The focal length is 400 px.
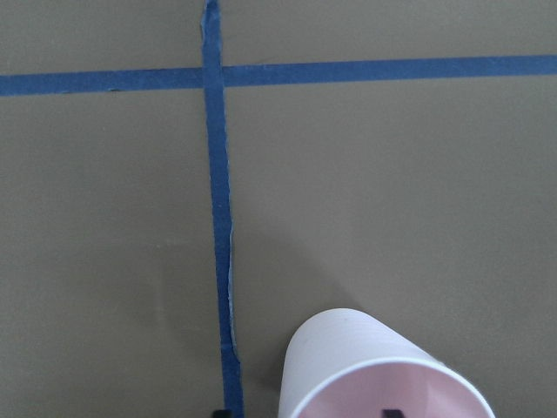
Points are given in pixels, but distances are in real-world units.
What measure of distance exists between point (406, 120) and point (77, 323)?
198 mm

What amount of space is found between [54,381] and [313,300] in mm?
141

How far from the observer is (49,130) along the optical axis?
199 millimetres

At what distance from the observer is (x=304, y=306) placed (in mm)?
213

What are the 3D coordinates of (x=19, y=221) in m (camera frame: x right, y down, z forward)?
(-0.130, 0.005, 0.202)

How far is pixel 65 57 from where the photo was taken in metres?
0.197

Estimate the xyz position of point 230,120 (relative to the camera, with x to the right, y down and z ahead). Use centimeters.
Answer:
(-2.4, -4.6, 20.3)

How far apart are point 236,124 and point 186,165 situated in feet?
0.105

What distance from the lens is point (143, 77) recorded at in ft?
0.654

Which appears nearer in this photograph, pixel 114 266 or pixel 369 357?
pixel 369 357

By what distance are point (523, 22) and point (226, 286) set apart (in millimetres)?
205

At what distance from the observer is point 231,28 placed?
7.87 inches

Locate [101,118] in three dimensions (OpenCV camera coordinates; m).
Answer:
(-0.088, -0.046, 0.200)

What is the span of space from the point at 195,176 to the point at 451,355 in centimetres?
16.7

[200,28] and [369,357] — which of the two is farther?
[200,28]

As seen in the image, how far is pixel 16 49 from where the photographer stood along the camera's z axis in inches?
7.69

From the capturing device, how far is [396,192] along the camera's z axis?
21.1 cm

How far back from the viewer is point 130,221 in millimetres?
205

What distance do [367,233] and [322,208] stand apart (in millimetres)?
27

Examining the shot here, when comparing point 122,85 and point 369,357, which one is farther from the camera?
point 122,85

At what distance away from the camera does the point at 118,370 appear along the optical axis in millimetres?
211
